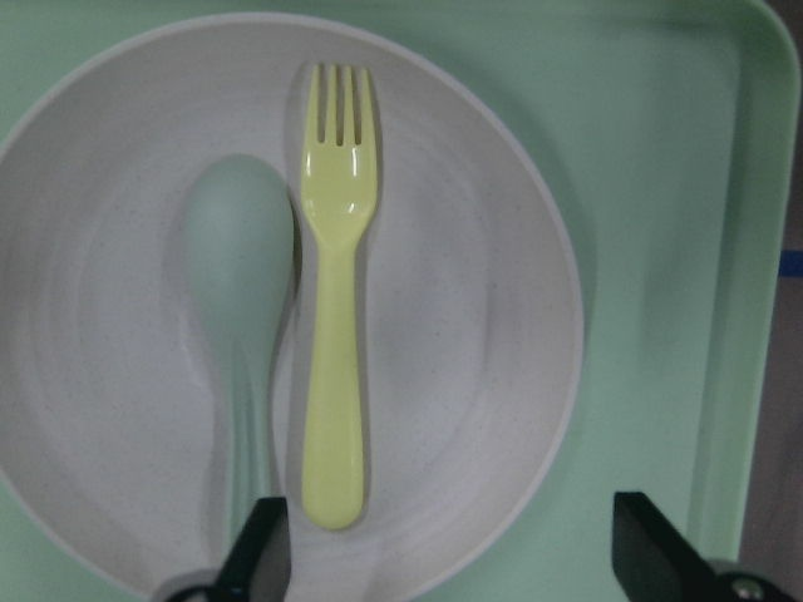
1. How much further along its pointing direction must the tool tip go to reach the level of the yellow fork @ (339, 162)?
Approximately 4.3 cm
2. For the fingers to point straight at the yellow fork, how much horizontal and vertical travel is needed?
Left by 3.4 cm, up by 10.0 cm
